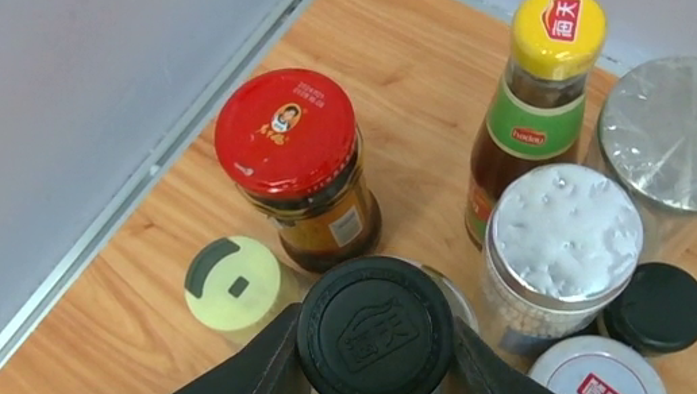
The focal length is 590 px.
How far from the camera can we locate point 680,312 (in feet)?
0.786

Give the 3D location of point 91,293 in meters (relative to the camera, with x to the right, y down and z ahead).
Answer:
(-0.175, 0.066, 0.400)

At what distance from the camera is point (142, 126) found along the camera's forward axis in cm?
47.1

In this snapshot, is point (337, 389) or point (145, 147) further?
point (145, 147)

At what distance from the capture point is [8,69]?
360mm

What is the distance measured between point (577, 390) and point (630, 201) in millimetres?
85

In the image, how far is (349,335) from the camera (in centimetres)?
11.4

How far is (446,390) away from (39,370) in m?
0.347

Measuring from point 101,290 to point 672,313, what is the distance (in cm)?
34.6

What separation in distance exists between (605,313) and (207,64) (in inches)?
14.70

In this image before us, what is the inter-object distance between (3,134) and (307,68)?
20.7cm

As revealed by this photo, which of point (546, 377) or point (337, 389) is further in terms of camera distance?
point (546, 377)

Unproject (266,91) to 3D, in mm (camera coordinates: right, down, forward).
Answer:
(-38, -48, 279)

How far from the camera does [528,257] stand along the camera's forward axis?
0.214 metres

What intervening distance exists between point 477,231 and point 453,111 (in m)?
0.111

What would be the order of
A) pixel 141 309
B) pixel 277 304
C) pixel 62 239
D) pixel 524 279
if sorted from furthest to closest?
pixel 62 239 > pixel 141 309 > pixel 277 304 > pixel 524 279

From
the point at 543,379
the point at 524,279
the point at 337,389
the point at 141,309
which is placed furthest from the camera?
the point at 141,309

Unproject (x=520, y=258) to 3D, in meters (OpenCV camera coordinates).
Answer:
(0.064, 0.023, 0.214)

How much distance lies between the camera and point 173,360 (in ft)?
1.218

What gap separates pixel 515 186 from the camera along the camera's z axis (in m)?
0.226

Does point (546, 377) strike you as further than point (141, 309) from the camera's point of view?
No

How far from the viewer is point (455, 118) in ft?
1.362

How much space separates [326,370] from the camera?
11.3 centimetres
